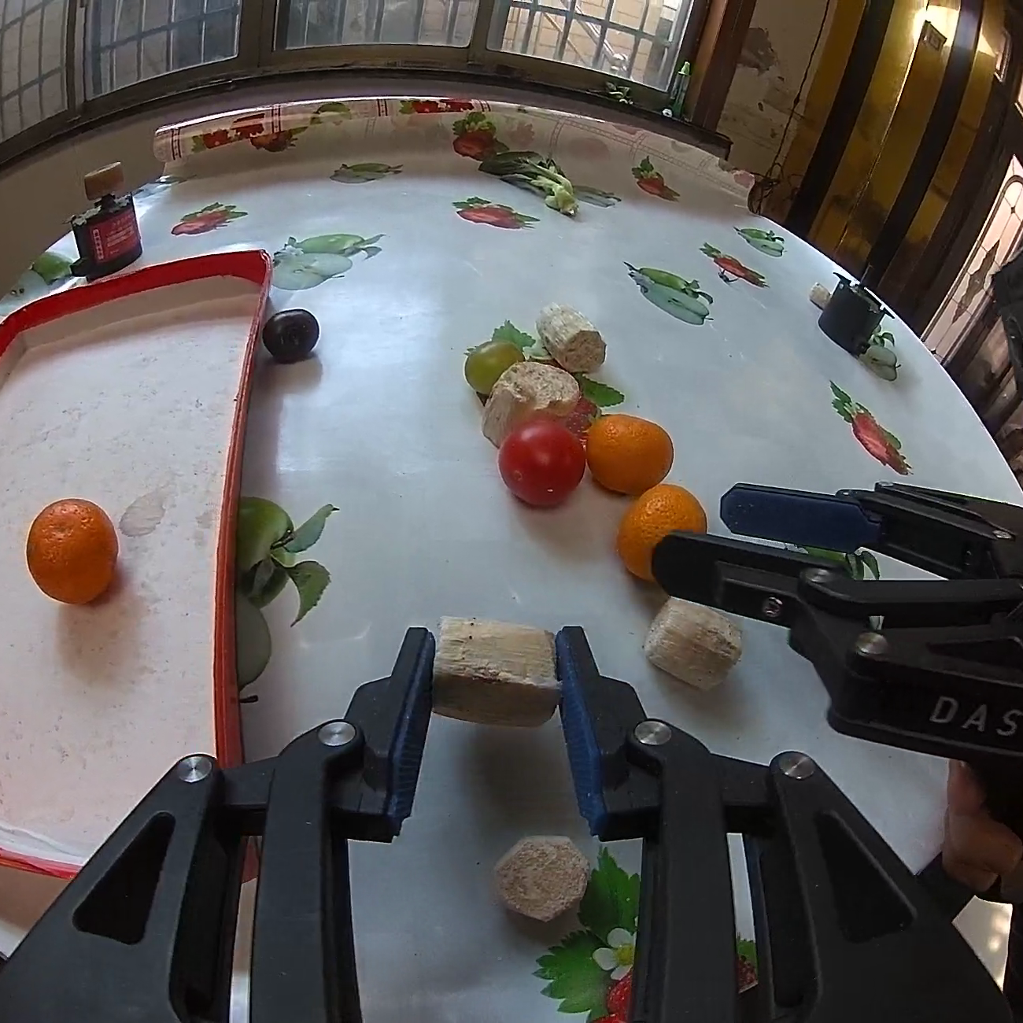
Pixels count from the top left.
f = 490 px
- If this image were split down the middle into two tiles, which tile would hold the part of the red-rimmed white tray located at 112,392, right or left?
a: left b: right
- a
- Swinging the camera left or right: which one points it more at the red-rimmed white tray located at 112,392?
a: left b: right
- a
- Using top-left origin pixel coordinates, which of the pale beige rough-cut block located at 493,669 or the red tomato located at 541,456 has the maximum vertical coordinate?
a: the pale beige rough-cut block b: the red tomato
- a
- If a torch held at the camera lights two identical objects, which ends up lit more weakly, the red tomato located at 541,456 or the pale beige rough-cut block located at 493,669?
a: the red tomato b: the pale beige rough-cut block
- a
